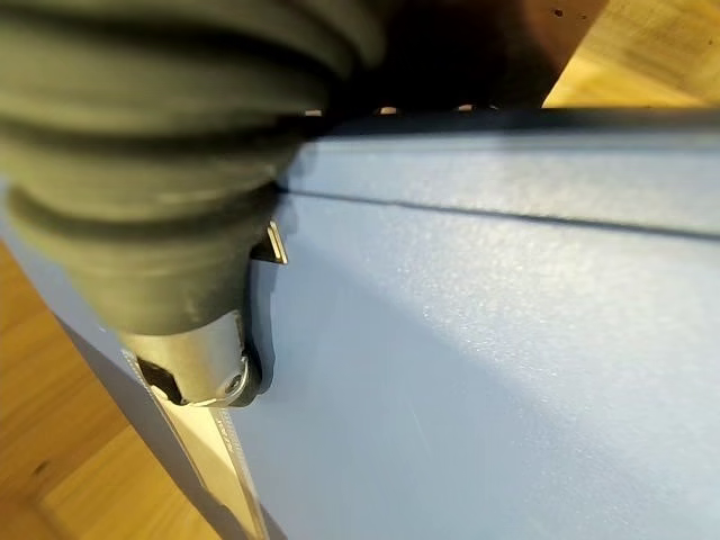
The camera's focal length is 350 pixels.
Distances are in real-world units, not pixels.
What's the as-the-crow-flies distance from the spot at x=87, y=208 to the spot at x=388, y=512?
That's roughly 11.0 cm.
The spot at x=502, y=81: more than 4.5 cm from the lens or not?
Yes.
Camera distance of the spot at x=388, y=512?
It's about 10.7 cm away.
